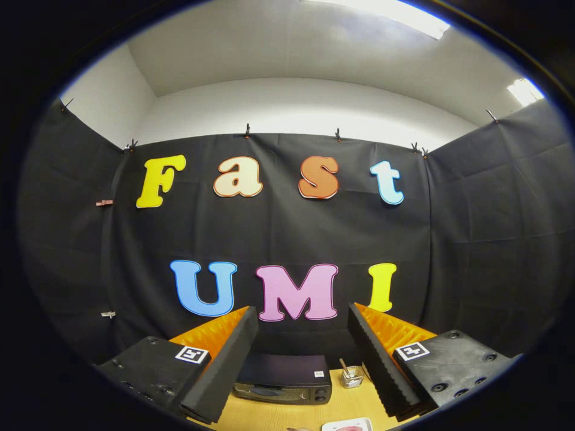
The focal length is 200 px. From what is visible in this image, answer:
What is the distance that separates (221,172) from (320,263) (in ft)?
2.237

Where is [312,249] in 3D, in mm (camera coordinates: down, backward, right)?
(172, -839, 110)

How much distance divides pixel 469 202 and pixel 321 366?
1245 mm

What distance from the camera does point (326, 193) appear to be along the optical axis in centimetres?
93.4

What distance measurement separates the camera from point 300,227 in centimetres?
86.5

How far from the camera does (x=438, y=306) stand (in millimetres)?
716

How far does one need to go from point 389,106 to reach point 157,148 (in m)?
2.260

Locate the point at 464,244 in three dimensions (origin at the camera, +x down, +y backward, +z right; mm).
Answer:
(170, -729, 952)

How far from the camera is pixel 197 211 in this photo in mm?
845

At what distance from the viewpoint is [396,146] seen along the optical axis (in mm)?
1111

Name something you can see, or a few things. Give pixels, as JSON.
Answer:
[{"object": "dark toaster oven", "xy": [284, 384]}, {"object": "small glass jar", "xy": [353, 375]}, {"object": "white plate", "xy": [347, 425]}, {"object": "wooden table", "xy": [275, 413]}]

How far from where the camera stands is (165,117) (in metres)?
1.347

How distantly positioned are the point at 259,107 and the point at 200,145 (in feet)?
2.668

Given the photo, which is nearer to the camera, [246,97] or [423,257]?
[423,257]

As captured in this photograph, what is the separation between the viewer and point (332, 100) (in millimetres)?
1578

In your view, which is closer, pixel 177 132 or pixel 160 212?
pixel 160 212

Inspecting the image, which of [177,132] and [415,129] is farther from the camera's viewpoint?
[415,129]

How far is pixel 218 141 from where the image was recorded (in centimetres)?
98.1
